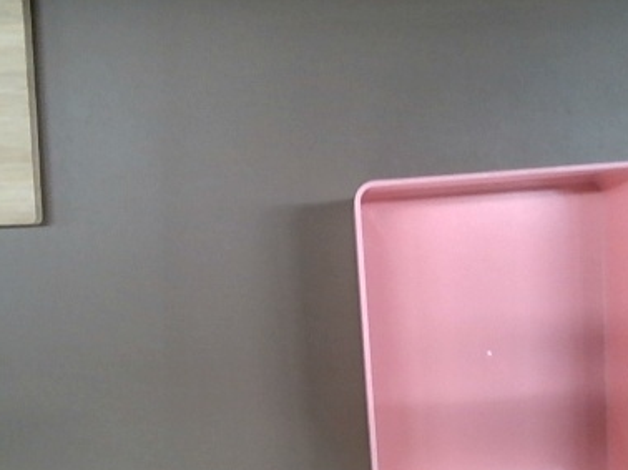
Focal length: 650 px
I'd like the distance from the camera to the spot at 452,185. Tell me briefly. Depth: 505 mm.
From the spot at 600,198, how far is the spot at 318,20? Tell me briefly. Looks like 292 mm.
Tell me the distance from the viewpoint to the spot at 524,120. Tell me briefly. It's about 573 mm away.
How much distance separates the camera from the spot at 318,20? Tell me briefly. Maybe 561 mm.
